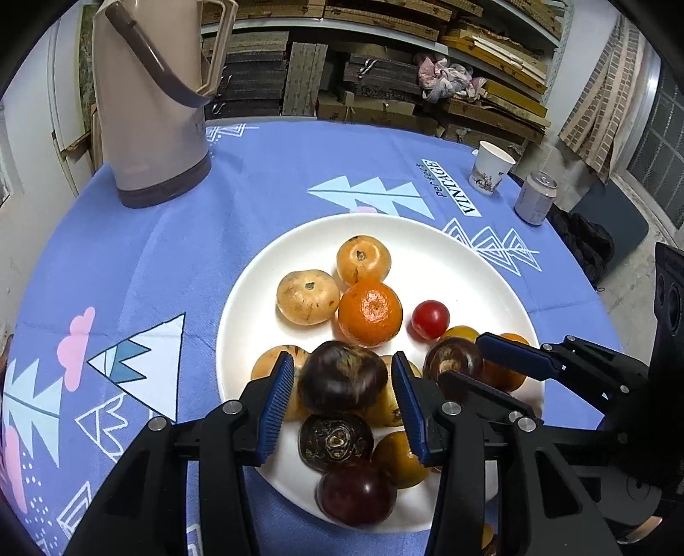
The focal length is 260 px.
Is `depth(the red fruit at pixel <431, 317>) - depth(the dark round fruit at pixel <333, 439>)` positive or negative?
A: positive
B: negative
A
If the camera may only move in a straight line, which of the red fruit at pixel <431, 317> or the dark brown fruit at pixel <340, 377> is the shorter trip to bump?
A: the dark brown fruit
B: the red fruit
A
